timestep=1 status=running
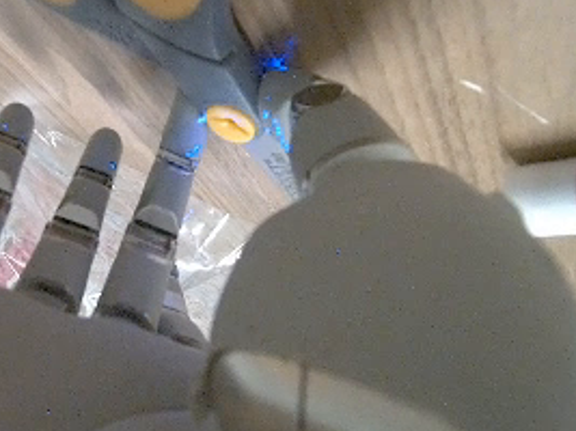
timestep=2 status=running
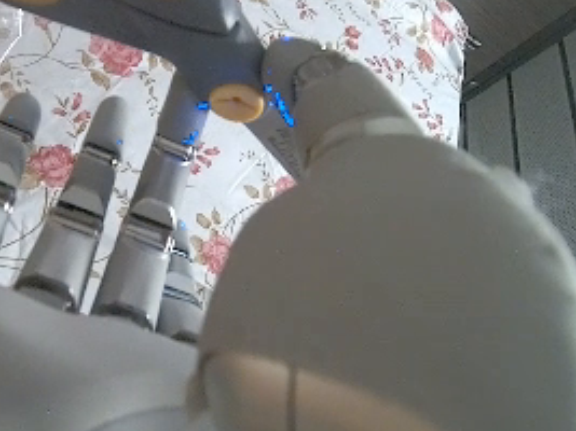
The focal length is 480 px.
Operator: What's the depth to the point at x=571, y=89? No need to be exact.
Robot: 194 cm.
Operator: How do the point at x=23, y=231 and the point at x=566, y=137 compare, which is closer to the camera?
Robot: The point at x=23, y=231.
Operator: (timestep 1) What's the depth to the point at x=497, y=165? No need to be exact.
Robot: 16 cm.
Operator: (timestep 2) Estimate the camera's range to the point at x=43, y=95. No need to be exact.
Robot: 56 cm.
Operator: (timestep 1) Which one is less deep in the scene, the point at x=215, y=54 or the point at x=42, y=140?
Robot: The point at x=215, y=54.
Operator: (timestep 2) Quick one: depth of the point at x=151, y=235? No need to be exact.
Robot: 13 cm.
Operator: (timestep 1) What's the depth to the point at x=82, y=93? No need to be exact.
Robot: 19 cm.
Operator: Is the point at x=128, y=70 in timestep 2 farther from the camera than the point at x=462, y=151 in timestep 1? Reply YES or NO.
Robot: YES.
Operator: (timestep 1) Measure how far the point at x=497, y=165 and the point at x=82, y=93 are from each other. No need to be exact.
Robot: 15 cm.
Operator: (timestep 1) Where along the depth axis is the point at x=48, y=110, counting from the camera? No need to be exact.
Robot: 22 cm.
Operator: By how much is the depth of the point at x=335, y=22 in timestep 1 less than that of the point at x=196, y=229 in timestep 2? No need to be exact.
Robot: 50 cm.
